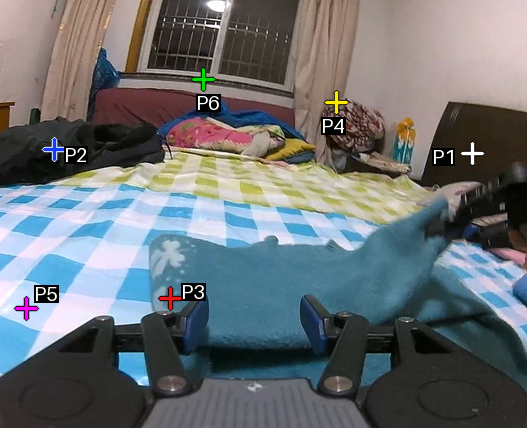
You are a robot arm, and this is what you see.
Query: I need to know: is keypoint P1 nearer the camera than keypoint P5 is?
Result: no
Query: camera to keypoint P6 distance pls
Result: About 203.9 centimetres from the camera.
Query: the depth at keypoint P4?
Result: Roughly 195.2 centimetres from the viewpoint.
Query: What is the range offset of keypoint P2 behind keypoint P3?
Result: Estimated 29.9 centimetres.
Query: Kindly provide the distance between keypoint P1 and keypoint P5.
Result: Close to 171.0 centimetres.
